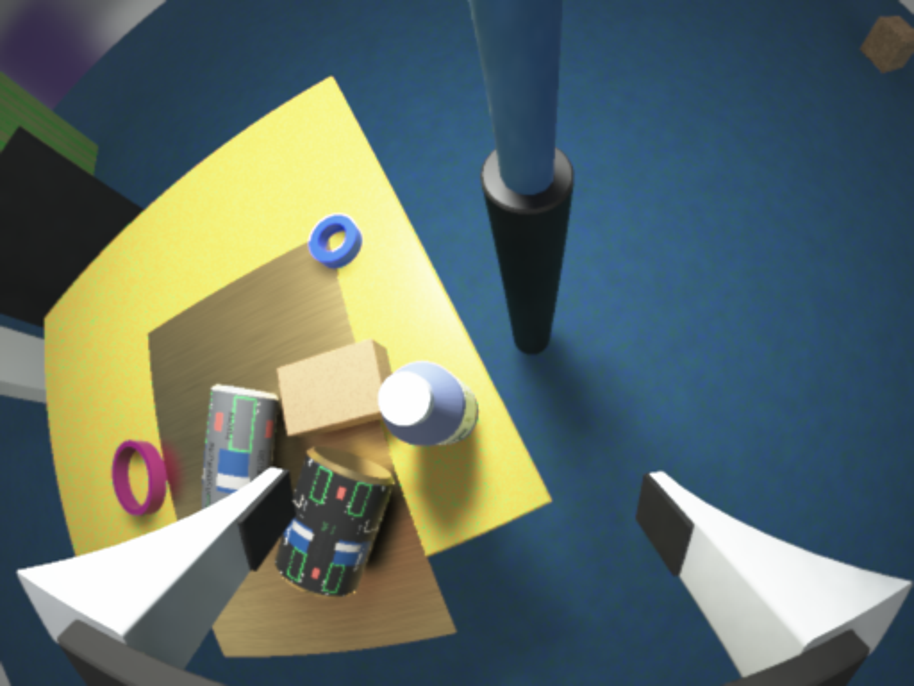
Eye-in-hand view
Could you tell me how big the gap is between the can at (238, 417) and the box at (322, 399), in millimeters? 14
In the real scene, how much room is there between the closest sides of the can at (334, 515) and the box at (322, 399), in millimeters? 15
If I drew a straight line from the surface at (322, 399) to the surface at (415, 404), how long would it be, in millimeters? 133
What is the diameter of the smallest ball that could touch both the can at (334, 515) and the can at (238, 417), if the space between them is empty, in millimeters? 31
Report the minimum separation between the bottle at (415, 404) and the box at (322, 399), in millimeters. 11
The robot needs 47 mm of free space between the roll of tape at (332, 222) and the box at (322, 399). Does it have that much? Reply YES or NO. YES
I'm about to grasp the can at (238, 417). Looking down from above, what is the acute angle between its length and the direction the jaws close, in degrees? 86
